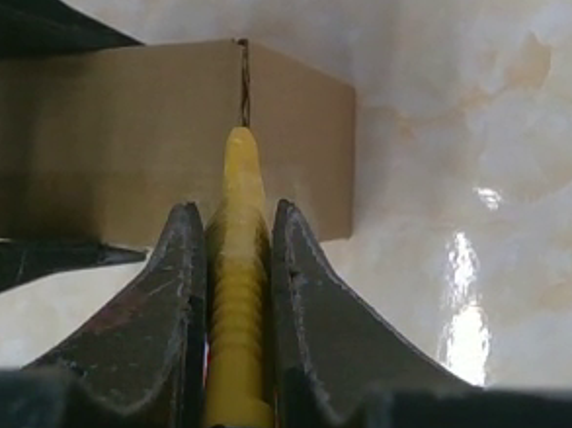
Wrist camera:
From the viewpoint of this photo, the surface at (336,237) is 29.0 centimetres away.
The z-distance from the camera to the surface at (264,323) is 9.3 centimetres.
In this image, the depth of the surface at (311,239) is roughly 13.0 centimetres.
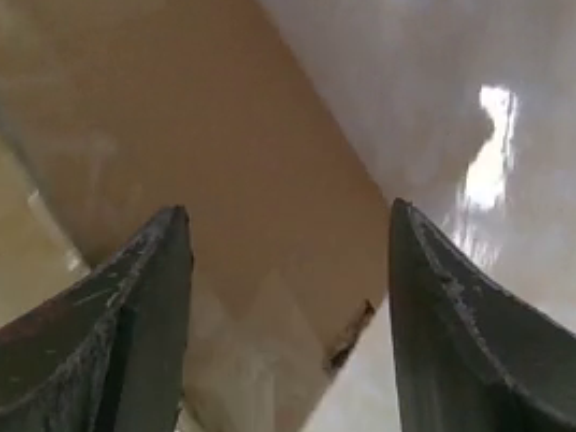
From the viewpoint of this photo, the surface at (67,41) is 15.7 centimetres away.
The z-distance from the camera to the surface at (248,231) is 17.2 centimetres.
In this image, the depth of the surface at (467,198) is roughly 22.2 centimetres.
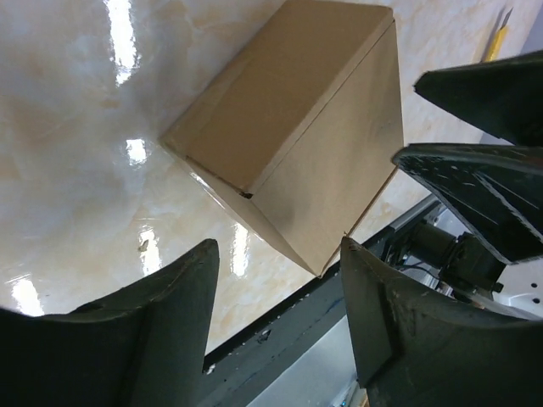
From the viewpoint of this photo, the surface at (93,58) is 12.1 centimetres away.
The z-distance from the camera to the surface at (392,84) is 16.5 centimetres.
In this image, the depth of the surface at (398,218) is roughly 49.9 centimetres.
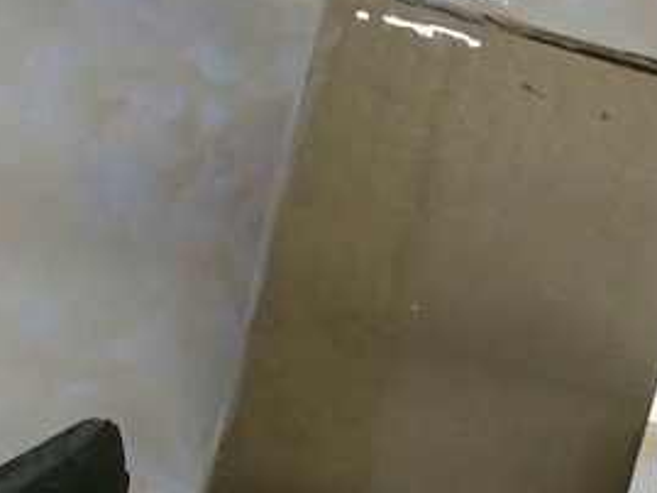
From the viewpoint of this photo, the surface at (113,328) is 23.4 centimetres away.
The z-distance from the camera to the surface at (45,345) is 23.4 centimetres.
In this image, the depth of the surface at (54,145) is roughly 23.2 centimetres.
